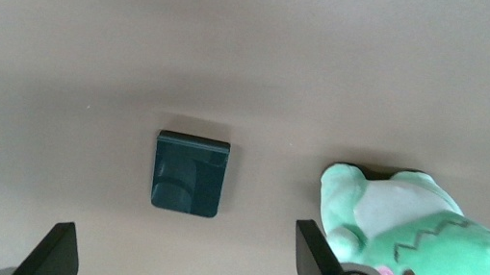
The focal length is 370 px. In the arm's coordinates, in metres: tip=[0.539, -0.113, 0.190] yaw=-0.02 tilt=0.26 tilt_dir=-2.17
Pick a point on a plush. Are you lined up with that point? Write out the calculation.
Plush: at (406, 230)
Where the gripper would land: (227, 87)
Offset right in the picture ≈ 0.127 m
Offset up in the picture ≈ -0.052 m
Picture right, in the arm's axes = (cos(yaw), sin(yaw)) = (cos(-0.02), sin(-0.02)) = (1.000, -0.020)
Picture up, in the arm's axes = (-sin(yaw), cos(yaw)) = (0.020, 1.000)
Move = offset right · picture right + offset up · picture up = 0.127 · (1.000, -0.020) + (-0.052) · (0.020, 1.000) = (0.126, -0.055) m
New position = tip + move = (0.539, -0.113) + (0.126, -0.055) = (0.665, -0.168) m
Length of the move = √(0.126² + (-0.055)²) = 0.137 m
Lined up (within 0.02 m)? 0.137 ≥ 0.02, so no
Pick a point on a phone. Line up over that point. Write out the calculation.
Phone: at (190, 173)
Where the gripper would land: (227, 87)
Offset right in the picture ≈ -0.035 m
Offset up in the picture ≈ -0.089 m
Picture right, in the arm's axes = (cos(yaw), sin(yaw)) = (cos(-0.02), sin(-0.02)) = (1.000, -0.020)
Picture up, in the arm's axes = (-sin(yaw), cos(yaw)) = (0.020, 1.000)
Move = offset right · picture right + offset up · picture up = -0.035 · (1.000, -0.020) + (-0.089) · (0.020, 1.000) = (-0.037, -0.088) m
New position = tip + move = (0.539, -0.113) + (-0.037, -0.088) = (0.502, -0.201) m
Length of the move = √((-0.037)² + (-0.088)²) = 0.095 m
Lined up to begin with (within 0.02 m)? 0.095 ≥ 0.02, so no
